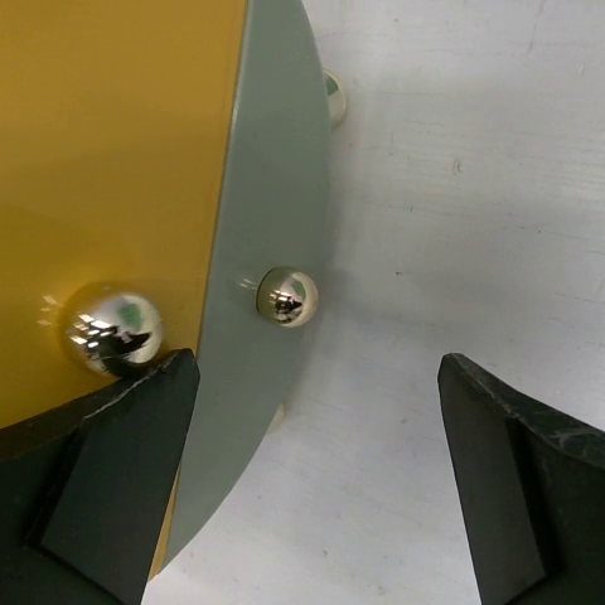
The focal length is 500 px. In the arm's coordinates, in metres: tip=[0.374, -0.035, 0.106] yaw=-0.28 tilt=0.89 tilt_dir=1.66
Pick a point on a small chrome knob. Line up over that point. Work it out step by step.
Small chrome knob: at (288, 290)
Where the gripper would land: (404, 329)
Offset right in the image ≈ -0.024 m
Offset up in the image ≈ 0.020 m
Image right, in the arm's axes = (cos(yaw), sin(yaw)) = (cos(-0.28), sin(-0.28)) = (0.961, -0.276)
Image up, in the arm's axes = (-sin(yaw), cos(yaw)) = (0.276, 0.961)
Move = offset right × image right + offset up × image up = -0.024 × (0.961, -0.276) + 0.020 × (0.276, 0.961) = (-0.018, 0.026) m
Target = tip + move = (0.374, -0.035) + (-0.018, 0.026) = (0.356, -0.009) m
Length of the move = √((-0.018)² + 0.026²) = 0.032 m
Already lined up (within 0.02 m)? 0.032 ≥ 0.02, so no
